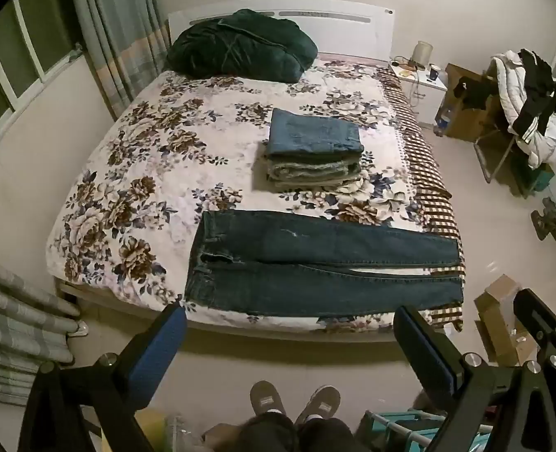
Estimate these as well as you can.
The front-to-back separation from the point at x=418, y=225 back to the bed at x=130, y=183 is 14.7 centimeters.
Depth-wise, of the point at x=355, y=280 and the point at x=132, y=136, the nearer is the point at x=355, y=280.
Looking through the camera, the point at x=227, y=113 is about 109.7 centimeters away.
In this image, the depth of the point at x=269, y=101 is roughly 115.5 centimeters.
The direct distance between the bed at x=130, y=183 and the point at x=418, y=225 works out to 109.6 centimeters.
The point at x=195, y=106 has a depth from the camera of 114.8 centimeters.
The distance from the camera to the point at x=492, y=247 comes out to 122.9 centimeters.
